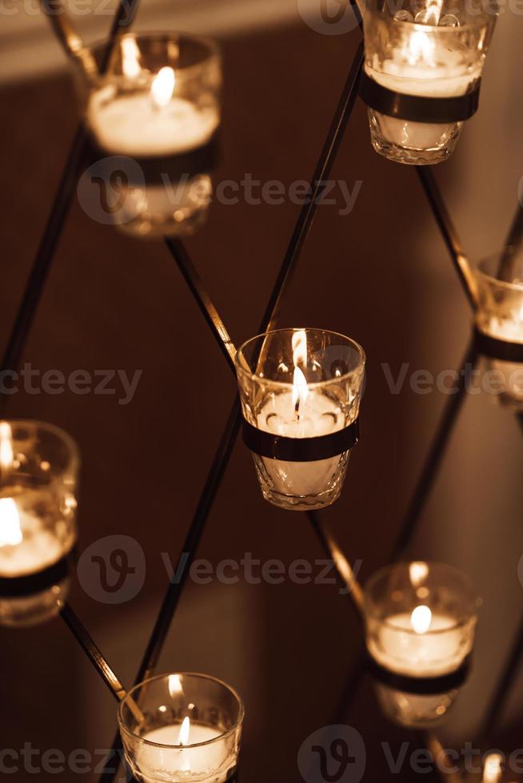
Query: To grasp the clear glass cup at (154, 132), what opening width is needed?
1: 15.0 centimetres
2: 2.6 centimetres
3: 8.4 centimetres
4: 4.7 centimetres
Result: 4
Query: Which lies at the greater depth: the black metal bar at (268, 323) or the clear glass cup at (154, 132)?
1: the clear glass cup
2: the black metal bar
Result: 2
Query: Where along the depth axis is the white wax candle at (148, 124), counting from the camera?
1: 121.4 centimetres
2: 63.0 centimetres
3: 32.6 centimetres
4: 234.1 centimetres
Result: 2
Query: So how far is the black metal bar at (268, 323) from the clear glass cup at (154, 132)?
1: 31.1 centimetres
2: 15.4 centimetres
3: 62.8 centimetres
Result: 2
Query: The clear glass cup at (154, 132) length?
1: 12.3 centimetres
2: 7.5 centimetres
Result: 2
